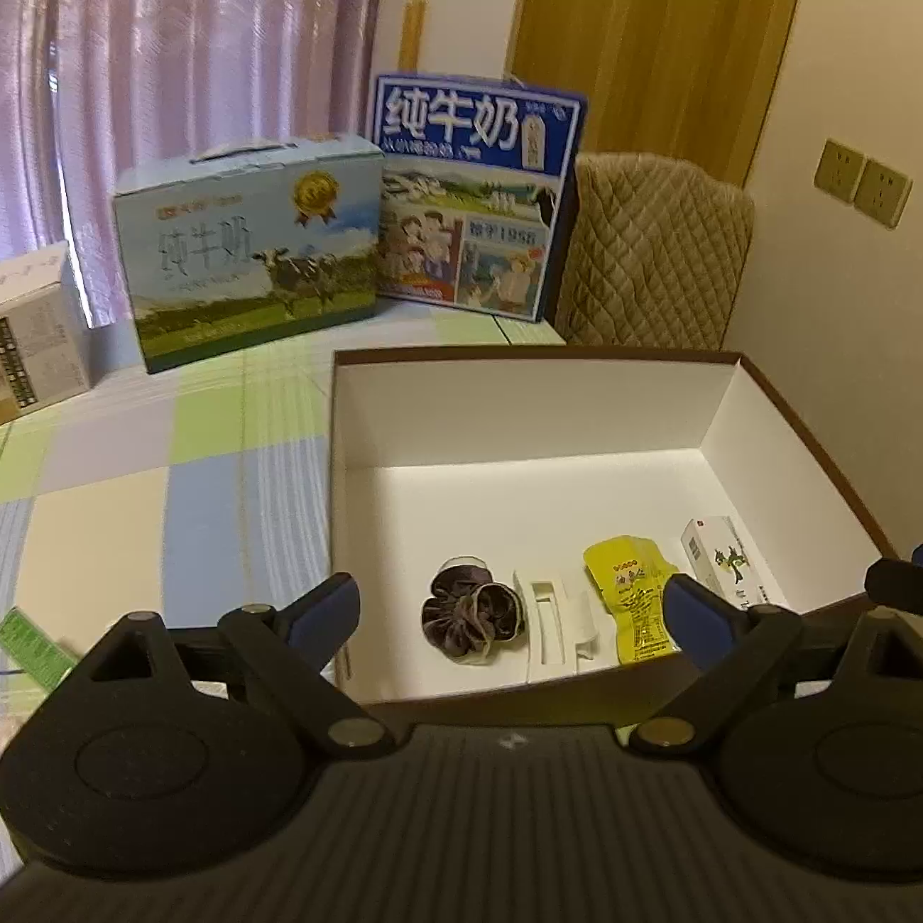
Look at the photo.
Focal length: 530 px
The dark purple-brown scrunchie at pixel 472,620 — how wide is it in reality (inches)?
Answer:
2.3
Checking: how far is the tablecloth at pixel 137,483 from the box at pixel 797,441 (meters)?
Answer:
0.548
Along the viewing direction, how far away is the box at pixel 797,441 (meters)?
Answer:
0.377
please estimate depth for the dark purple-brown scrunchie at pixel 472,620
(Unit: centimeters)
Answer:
30.3
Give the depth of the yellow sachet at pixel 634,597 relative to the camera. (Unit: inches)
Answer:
14.1
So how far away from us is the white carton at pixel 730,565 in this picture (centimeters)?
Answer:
37.8
